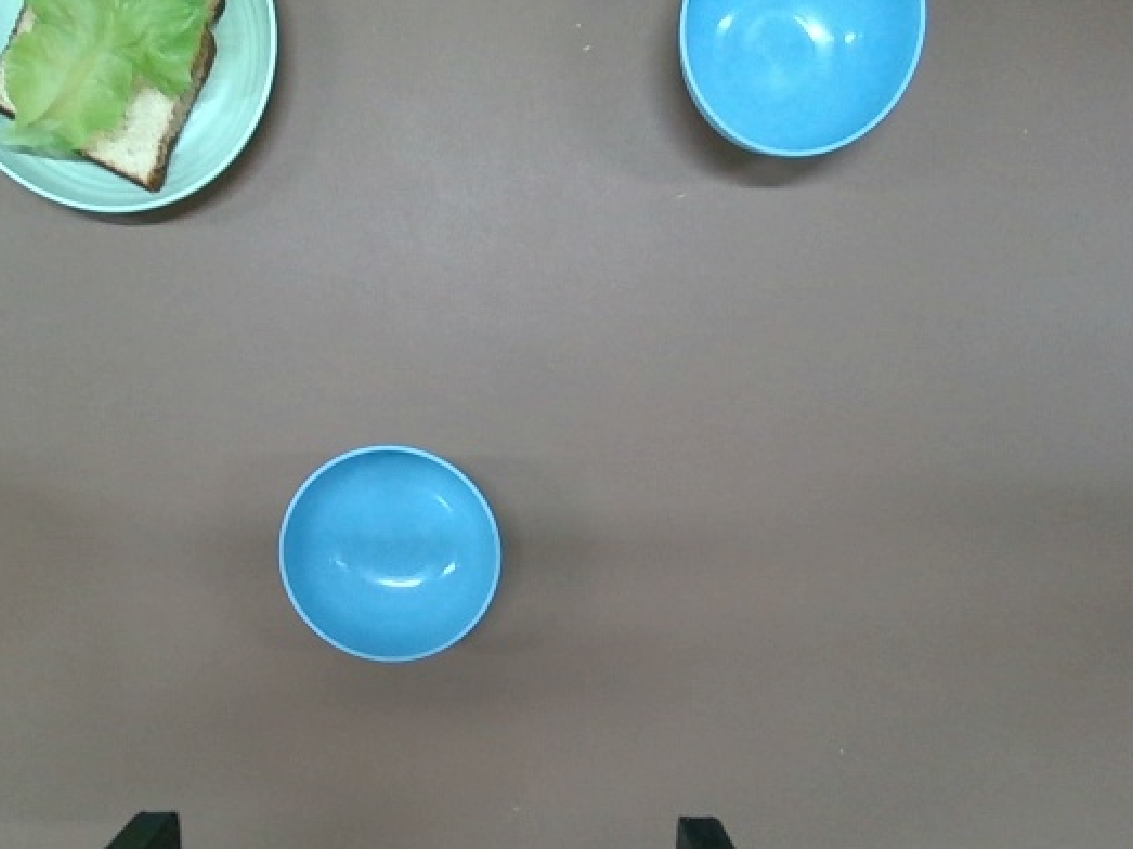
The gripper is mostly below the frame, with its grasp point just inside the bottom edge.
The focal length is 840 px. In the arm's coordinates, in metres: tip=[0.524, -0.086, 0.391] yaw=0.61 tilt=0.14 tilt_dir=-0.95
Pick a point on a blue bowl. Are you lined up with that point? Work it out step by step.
Blue bowl: pixel (388, 536)
Spot straight below the gripper: (466, 487)
Gap right in the picture ~ -0.052 m
Gap up in the picture ~ -0.037 m
Picture right, in the arm's axes = (cos(yaw), sin(yaw)) = (cos(0.61), sin(0.61)) = (0.820, 0.573)
Picture up, in the arm's axes = (-sin(yaw), cos(yaw)) = (-0.573, 0.820)
Move = gap right * picture right + gap up * picture up = -0.052 * (0.820, 0.573) + (-0.037) * (-0.573, 0.820) = (-0.021, -0.060) m
Target = tip + move = (0.524, -0.086) + (-0.021, -0.060) = (0.503, -0.146) m
Length of the move = sqrt((-0.021)**2 + (-0.060)**2) = 0.064 m
Lined up (within 0.02 m)? 0.064 >= 0.02, so no
